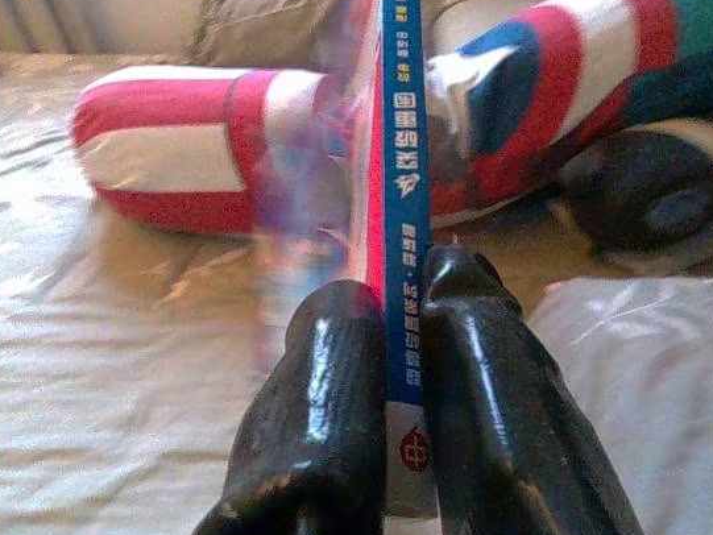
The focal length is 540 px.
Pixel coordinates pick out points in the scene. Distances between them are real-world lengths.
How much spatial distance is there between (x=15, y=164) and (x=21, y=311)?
1.281 ft

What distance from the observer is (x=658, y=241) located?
58.4cm

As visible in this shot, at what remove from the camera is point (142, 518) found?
1.408 ft

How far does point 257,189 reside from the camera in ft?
2.035

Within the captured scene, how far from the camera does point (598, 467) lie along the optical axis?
0.195 ft

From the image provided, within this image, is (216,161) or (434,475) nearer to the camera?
(434,475)

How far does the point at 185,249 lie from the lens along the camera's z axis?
0.713m

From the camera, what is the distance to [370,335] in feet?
0.236

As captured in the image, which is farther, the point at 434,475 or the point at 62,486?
the point at 62,486

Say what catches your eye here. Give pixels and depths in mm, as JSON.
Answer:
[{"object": "thin colourful book", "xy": [397, 156], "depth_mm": 101}]

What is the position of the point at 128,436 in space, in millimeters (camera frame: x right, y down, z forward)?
(-211, 157, 492)

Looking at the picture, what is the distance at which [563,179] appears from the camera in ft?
1.960

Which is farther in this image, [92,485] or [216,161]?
[216,161]

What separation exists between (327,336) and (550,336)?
49.3 centimetres

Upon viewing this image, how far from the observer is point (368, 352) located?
0.225 ft

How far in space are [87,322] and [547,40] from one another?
61.8 cm

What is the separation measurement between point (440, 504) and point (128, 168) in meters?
0.665

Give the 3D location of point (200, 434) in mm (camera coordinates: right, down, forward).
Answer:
(-145, 156, 494)
